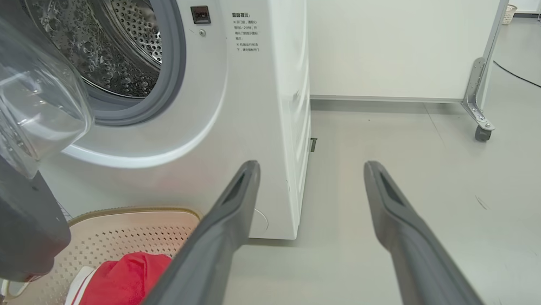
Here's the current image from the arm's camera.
The spot at (x=76, y=206) vs the spot at (x=497, y=275): is the first one nearer the camera?
no

What's the camera depth reading for the spot at (x=213, y=149) in mm?
445

Next: the spot at (x=483, y=186) or the spot at (x=281, y=189), which is closer to the camera?
spot at (x=281, y=189)

In this picture, how far from the camera is the spot at (x=227, y=111) in mm?
400

How far does the camera sit from the spot at (x=293, y=150) in mm?
484

